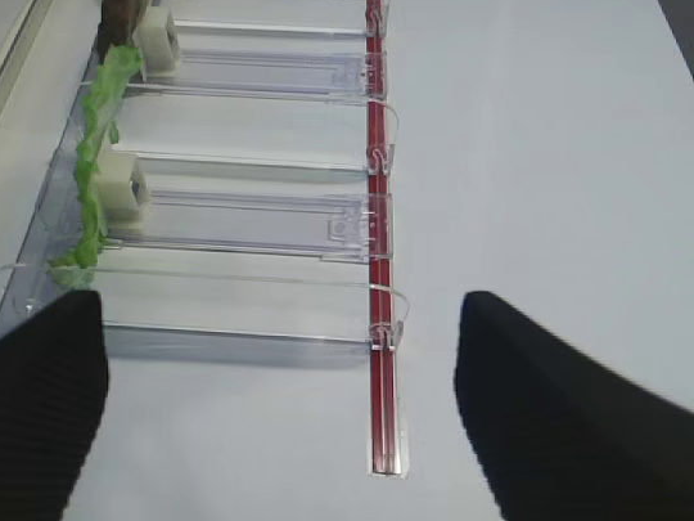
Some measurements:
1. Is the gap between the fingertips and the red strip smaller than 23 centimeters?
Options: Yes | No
Yes
